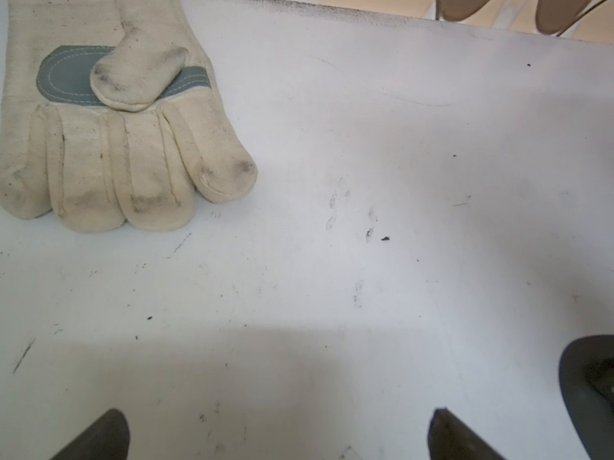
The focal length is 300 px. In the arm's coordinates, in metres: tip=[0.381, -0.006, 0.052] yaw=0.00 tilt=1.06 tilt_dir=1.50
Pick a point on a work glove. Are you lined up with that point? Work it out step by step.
Work glove: at (116, 129)
Where the gripper would land if lowered vertically: (267, 436)
Gap right in the picture ≈ -0.095 m
Gap up in the picture ≈ 0.146 m
Picture right, in the arm's axes = (cos(yaw), sin(yaw)) = (cos(0.00), sin(0.00)) = (1.000, 0.000)
Picture up, in the arm's axes = (-sin(yaw), cos(yaw)) = (0.000, 1.000)
Move = gap right × picture right + gap up × picture up = -0.095 × (1.000, 0.000) + 0.146 × (0.000, 1.000) = (-0.095, 0.146) m
Target = tip + move = (0.381, -0.006) + (-0.095, 0.146) = (0.286, 0.140) m
Length of the move = √((-0.095)² + 0.146²) = 0.174 m
Lined up (within 0.02 m)? 0.174 ≥ 0.02, so no
